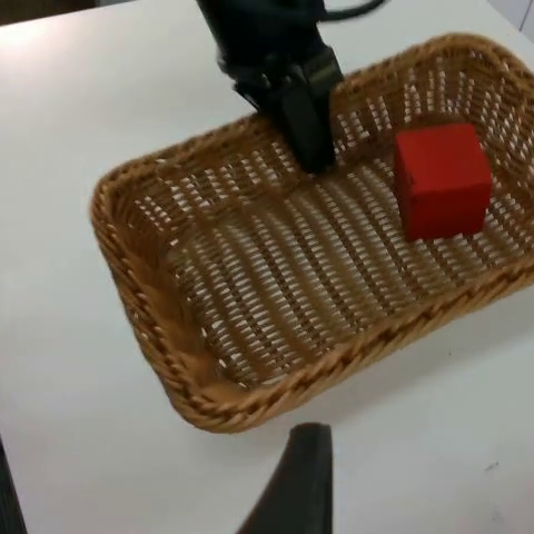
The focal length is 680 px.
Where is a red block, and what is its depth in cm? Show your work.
Position in the image: (443, 172)
Edges: (439, 126), (448, 236)
Span in the image = √((448 − 439)² + (236 − 126)²) = 110 px
Physical span ≈ 8.4 cm
Distance from the camera = focal length × physical span ÷ span in the image = 680 × 8.4 ÷ 110 = 51.9 cm
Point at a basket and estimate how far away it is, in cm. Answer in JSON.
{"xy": [270, 278], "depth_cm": 53.2}
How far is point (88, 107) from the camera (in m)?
0.69
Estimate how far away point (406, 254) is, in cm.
53.8
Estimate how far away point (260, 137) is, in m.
0.52
